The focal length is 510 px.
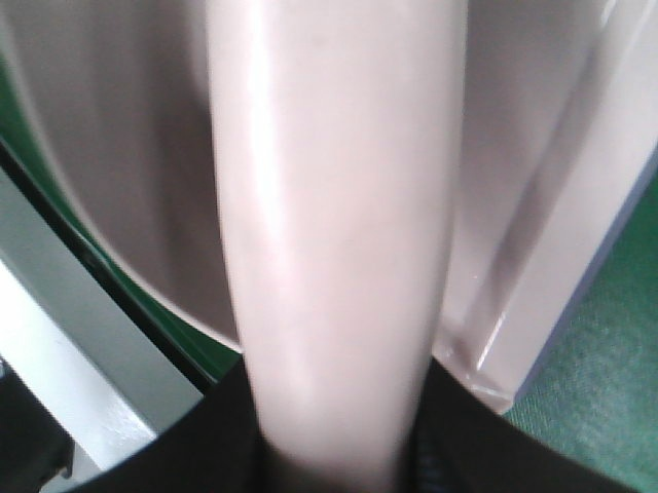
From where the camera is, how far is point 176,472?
0.204 ft

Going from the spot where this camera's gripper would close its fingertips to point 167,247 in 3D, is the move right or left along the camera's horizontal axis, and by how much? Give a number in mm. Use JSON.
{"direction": "left", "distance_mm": 50}

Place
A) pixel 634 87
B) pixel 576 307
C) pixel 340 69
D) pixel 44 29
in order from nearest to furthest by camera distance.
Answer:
pixel 340 69
pixel 44 29
pixel 634 87
pixel 576 307

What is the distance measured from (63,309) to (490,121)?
20.7cm

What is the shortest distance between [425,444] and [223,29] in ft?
0.215

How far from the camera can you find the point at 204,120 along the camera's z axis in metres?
0.165

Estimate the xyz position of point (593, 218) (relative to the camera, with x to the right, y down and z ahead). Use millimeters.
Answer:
(84, -3, 163)

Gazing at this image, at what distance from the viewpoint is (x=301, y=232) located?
0.073 m

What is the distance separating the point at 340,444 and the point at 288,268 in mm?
28

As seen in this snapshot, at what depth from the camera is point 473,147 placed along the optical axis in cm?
17.1

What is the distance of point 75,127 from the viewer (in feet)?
0.435

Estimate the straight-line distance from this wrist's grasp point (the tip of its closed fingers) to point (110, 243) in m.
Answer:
0.069

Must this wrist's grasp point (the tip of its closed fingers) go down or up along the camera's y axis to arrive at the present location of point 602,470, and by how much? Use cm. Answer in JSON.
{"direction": "down", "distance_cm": 6.0}

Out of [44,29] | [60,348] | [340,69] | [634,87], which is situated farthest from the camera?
[60,348]

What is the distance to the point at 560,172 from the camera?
0.163 m

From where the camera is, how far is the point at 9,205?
0.845 ft

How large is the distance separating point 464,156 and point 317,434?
4.76 inches

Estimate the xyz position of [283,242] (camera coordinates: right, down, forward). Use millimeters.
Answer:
(-7, 2, 74)

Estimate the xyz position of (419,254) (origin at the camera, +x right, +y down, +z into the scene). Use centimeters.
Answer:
(1.3, 0.4, 7.6)

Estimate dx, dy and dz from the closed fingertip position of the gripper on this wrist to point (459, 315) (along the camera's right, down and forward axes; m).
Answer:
(0.049, 0.003, 0.073)

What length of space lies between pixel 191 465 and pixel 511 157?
0.141 metres

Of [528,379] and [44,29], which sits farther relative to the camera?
[528,379]

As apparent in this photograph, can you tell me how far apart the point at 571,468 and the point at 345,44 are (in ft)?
0.198

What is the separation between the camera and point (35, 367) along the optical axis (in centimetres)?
25.6

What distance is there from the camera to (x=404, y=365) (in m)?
0.082

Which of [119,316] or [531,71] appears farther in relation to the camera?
[119,316]

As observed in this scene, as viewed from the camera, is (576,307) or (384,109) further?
(576,307)
